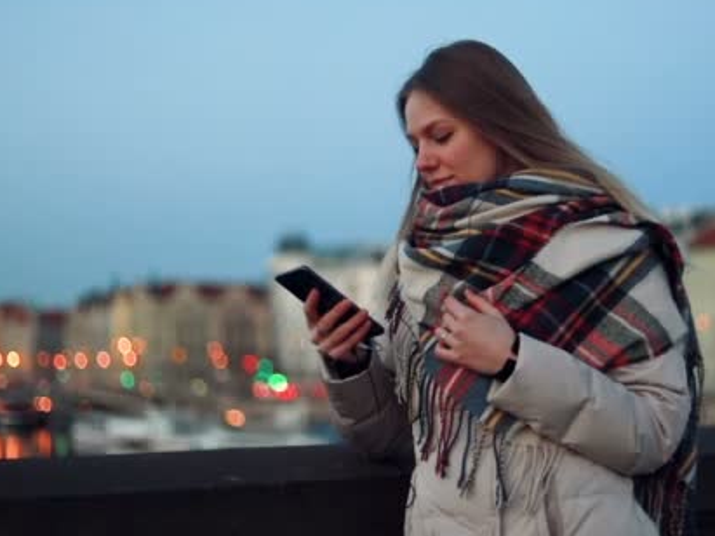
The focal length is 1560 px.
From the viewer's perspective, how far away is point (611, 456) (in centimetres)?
194

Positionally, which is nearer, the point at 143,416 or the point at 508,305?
the point at 508,305

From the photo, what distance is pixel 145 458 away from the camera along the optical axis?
2504 millimetres

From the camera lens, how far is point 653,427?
1.96 m

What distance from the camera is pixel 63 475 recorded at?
7.46 feet

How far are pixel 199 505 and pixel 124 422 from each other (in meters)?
58.6

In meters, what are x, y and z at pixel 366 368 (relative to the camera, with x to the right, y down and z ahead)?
(0.01, 0.15, 2.34)

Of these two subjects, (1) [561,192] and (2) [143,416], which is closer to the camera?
(1) [561,192]

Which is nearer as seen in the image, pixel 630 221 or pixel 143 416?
pixel 630 221

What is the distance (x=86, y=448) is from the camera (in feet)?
186

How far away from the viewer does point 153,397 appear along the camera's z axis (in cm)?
7824

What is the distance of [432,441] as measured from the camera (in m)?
2.11

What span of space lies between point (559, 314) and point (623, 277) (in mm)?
97

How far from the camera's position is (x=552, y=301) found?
6.68 feet

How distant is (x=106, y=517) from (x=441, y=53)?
800 mm

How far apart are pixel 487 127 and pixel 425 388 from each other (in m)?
0.37

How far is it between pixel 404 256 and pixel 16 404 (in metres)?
46.8

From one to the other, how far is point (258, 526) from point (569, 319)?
605mm

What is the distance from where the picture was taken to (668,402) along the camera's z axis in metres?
1.99

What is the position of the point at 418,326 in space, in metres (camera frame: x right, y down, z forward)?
(0.09, 0.08, 2.19)

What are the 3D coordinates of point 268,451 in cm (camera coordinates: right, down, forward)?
(-15, 31, 267)
